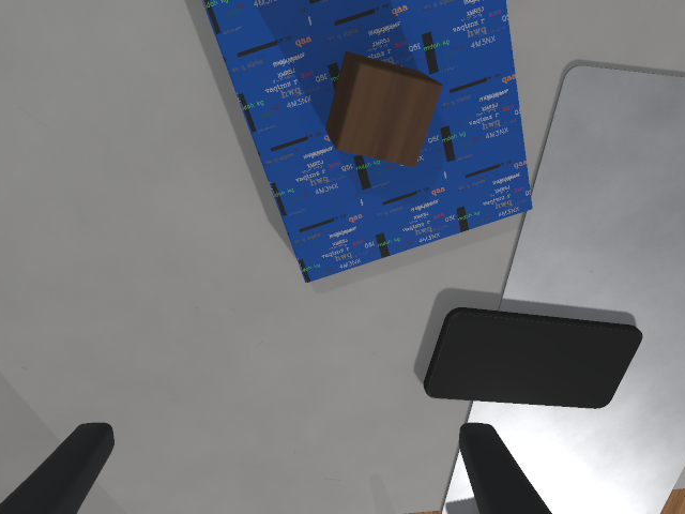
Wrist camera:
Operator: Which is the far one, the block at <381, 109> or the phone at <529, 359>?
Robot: The phone
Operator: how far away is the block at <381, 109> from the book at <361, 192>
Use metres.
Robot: 0.070m
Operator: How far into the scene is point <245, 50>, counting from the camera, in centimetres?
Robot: 28.7cm
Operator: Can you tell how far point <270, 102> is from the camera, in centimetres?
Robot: 30.0cm
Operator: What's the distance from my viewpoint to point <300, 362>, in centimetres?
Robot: 40.5cm
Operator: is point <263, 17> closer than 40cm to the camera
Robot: Yes
